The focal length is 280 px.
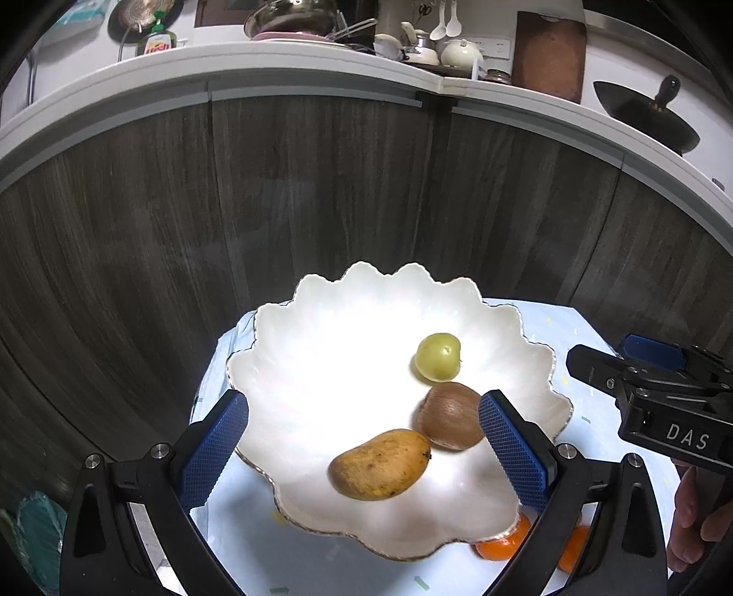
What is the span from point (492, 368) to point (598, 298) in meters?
0.32

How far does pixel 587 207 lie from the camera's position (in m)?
0.34

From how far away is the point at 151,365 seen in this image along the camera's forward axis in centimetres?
34.1

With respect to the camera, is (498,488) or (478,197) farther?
(478,197)

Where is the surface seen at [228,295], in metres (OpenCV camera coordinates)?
(-0.204, -0.025, 0.395)

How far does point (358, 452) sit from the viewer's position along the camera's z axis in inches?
7.23

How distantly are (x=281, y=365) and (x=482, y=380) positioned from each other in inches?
7.94

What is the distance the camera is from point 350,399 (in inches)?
9.99

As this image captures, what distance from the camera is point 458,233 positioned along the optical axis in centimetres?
56.7

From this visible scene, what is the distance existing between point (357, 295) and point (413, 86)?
1.316 ft

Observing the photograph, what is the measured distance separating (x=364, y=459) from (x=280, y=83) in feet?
1.38

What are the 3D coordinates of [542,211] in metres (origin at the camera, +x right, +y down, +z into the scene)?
(0.319, -0.178, 0.406)

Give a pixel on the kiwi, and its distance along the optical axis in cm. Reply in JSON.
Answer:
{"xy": [451, 416], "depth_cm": 19.3}

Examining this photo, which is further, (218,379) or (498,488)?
(218,379)

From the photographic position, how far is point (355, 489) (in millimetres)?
163

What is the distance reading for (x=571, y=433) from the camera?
225 mm

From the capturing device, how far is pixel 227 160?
0.28 m

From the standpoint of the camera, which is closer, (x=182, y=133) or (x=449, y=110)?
(x=182, y=133)

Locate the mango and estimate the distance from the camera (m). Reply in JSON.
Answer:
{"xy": [380, 464], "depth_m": 0.172}

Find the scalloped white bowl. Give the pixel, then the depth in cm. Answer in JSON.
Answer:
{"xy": [292, 330], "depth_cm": 26.0}

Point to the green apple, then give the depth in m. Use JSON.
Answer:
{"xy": [438, 356], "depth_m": 0.247}
